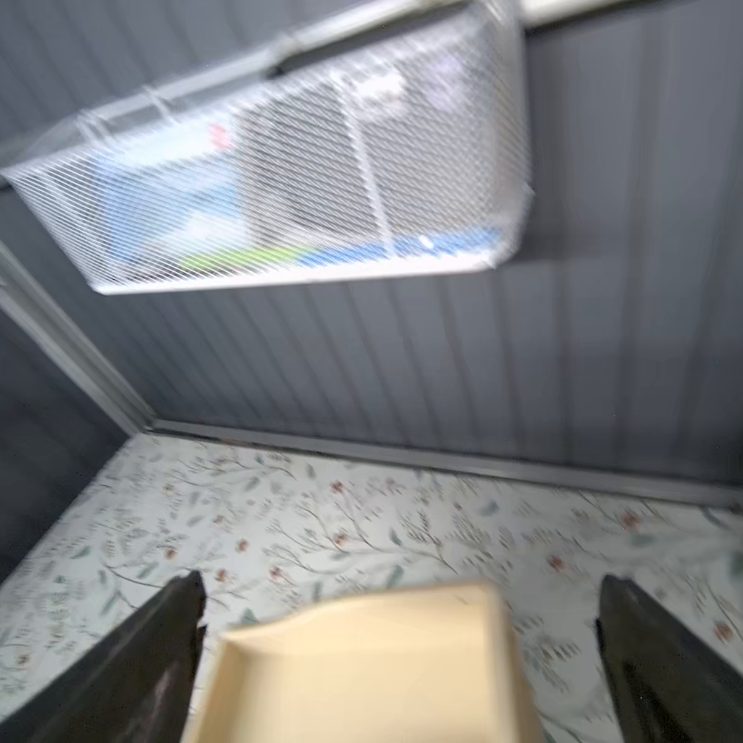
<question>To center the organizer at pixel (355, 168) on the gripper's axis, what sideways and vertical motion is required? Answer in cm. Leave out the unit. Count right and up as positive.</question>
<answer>[-3.2, 7.4]</answer>
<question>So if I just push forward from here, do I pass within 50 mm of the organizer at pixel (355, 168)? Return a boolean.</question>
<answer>false</answer>
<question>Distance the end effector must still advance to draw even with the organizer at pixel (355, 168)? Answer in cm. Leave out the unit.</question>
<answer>20.8</answer>
